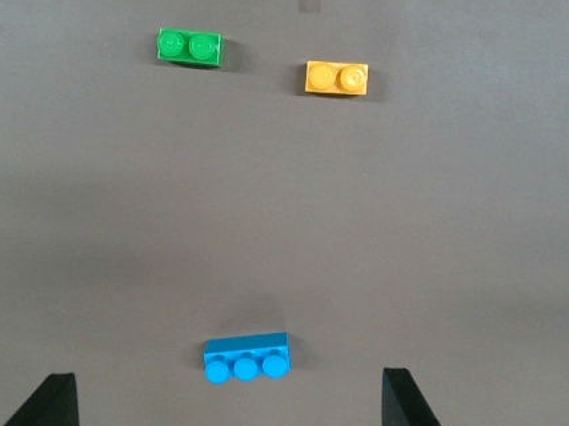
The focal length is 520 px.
Prompt: If objects were handed over in order from the top of the image to the bottom, which of the green brick at pixel <179, 45> or the block at pixel <248, 356> would be handed over first?
[A] the green brick
[B] the block
Response: A

Prompt: Ranking the objects by how close they appear to the image's bottom edge, closest first, does the block at pixel <248, 356> rank above the green brick at pixel <179, 45>?
[A] no
[B] yes
Response: B

